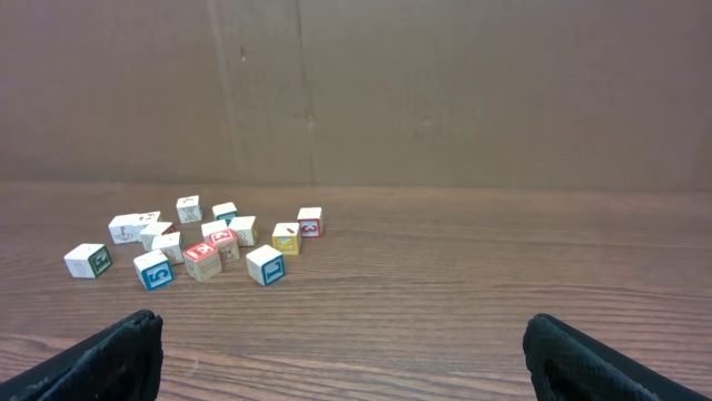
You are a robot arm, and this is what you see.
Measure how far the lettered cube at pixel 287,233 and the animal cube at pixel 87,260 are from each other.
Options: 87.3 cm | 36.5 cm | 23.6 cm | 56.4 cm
23.6 cm
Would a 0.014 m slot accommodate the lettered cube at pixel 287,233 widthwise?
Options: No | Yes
No
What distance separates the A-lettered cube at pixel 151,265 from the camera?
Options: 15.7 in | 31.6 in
15.7 in
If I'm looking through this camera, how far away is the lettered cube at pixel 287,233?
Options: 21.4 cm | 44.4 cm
44.4 cm
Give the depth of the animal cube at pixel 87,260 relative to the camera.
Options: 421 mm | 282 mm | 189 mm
421 mm
